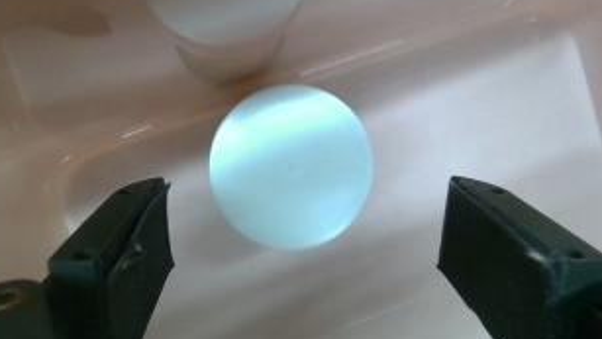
(1) Does the frosted white ball at x=291, y=167 have a width larger than 25 mm?
(A) Yes
(B) No
Solution: A
